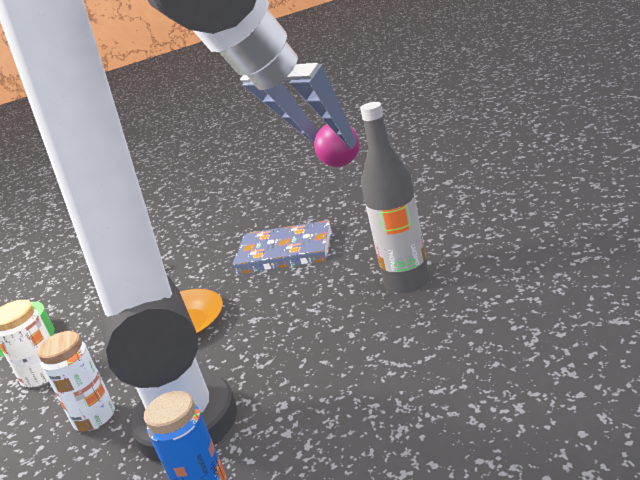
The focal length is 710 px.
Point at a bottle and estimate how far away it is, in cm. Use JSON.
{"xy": [392, 209], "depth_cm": 106.0}
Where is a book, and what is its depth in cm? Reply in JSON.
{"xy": [283, 247], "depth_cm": 131.6}
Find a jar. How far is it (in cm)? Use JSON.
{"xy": [76, 381], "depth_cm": 96.4}
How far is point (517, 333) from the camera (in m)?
0.978
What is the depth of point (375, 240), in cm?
111.0
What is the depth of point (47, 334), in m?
1.135
